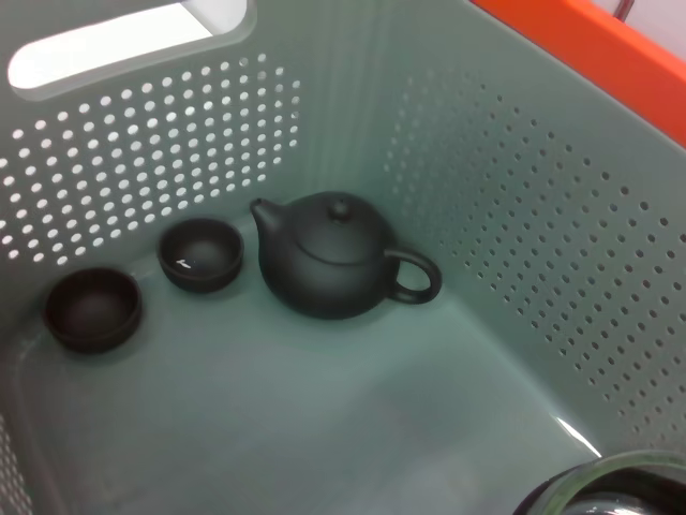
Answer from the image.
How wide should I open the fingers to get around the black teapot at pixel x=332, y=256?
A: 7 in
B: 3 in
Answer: B
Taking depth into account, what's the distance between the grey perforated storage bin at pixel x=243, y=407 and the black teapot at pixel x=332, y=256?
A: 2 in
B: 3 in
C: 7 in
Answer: B
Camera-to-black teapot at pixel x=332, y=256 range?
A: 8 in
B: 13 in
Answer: B
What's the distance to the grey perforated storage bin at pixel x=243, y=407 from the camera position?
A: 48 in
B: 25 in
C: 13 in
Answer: C
